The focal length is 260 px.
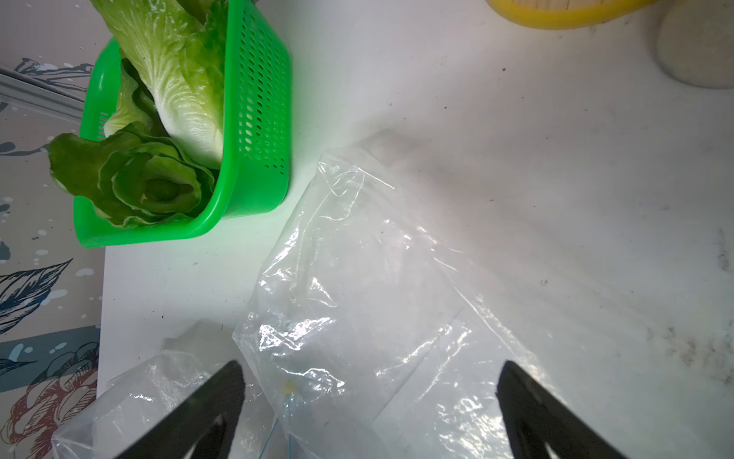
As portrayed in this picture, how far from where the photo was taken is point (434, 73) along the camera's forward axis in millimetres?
226

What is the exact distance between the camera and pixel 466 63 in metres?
0.21

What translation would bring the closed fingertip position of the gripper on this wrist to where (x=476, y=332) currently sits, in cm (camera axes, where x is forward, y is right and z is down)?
(9.9, 8.1, 2.3)

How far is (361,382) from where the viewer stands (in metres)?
0.24

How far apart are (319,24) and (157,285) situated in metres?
0.46

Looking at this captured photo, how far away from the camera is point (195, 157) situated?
298 millimetres

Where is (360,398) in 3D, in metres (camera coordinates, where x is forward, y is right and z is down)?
(0.237, -0.007, 0.147)

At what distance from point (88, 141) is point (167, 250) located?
230 millimetres

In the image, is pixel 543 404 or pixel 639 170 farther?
pixel 639 170

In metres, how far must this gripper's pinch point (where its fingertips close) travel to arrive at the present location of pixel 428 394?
0.14

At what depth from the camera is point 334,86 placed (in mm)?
280

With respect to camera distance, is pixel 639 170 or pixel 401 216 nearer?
pixel 639 170

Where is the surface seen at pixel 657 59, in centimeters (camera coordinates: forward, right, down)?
(15.7, 17.7, -9.5)

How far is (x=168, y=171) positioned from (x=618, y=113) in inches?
15.76

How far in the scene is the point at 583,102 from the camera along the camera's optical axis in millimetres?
173

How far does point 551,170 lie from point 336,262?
0.19 metres

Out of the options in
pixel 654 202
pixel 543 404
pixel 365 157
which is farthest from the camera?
pixel 365 157

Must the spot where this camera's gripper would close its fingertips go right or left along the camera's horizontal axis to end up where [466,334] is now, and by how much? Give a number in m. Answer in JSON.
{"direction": "right", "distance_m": 0.075}

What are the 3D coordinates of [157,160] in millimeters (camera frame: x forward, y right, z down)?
(274, -225, -66)

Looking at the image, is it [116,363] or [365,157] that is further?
[116,363]

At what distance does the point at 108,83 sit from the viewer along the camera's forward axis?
1.304 feet

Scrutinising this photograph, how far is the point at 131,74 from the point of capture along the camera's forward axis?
0.29 m

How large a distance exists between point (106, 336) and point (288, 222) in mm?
547

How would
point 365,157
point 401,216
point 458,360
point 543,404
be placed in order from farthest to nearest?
point 365,157 > point 401,216 > point 458,360 > point 543,404

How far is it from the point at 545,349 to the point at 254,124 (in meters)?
0.29

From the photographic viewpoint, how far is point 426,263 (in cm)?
21.6

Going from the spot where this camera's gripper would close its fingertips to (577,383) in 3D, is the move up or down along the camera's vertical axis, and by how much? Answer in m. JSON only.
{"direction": "down", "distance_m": 0.042}
